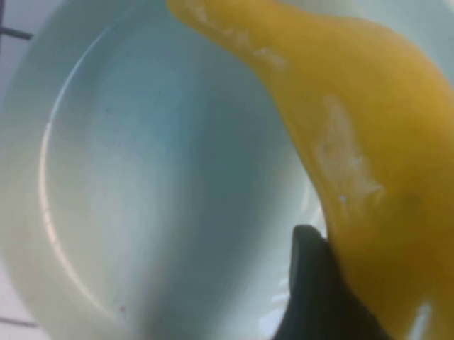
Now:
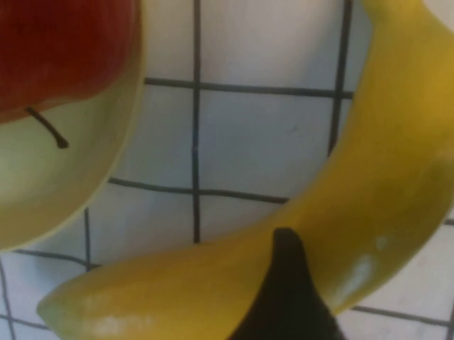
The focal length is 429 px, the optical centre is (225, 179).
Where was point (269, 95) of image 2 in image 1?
out of view
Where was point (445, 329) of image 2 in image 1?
out of view
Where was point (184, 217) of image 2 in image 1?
out of view
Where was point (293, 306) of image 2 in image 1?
on the gripper
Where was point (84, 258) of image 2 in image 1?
out of view
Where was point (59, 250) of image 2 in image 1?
out of view
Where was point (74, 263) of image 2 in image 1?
out of view
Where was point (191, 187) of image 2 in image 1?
out of view
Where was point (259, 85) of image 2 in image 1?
out of view
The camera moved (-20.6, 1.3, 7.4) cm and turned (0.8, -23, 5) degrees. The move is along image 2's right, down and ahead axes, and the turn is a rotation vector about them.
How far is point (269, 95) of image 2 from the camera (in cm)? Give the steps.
In image 1: out of view, so can't triangulate
Depth ≈ 17.5 cm
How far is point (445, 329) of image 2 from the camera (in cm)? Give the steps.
In image 1: out of view, so can't triangulate
Depth ≈ 17.8 cm
